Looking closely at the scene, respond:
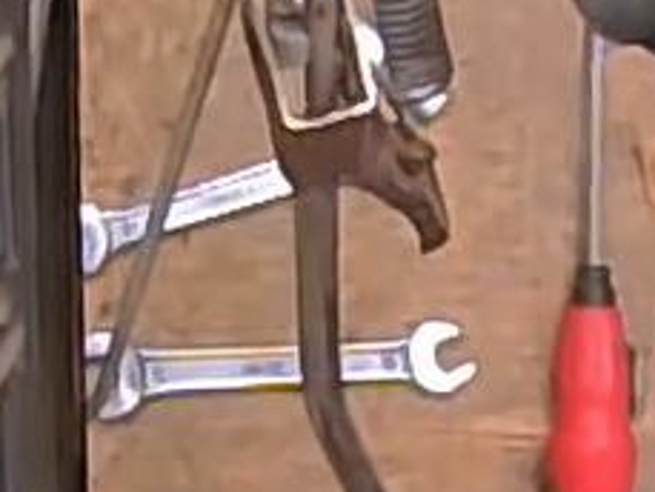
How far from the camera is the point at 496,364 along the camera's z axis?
0.771 m

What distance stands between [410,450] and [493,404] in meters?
0.039

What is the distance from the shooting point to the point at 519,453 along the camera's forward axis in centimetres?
77.3

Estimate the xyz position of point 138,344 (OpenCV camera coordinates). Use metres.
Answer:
(-0.076, 0.040, 0.749)

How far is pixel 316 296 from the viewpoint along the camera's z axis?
419 mm

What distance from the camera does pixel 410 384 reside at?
30.03 inches

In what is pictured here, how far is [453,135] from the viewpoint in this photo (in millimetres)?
768

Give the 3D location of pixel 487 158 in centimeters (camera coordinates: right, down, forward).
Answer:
(6.5, -3.6, 77.3)

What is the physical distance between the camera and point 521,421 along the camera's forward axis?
2.536ft

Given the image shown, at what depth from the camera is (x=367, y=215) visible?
2.468 feet

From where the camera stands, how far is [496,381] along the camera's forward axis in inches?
30.38

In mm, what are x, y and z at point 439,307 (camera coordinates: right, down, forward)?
(45, 25, 762)

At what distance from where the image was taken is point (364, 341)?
2.473 feet
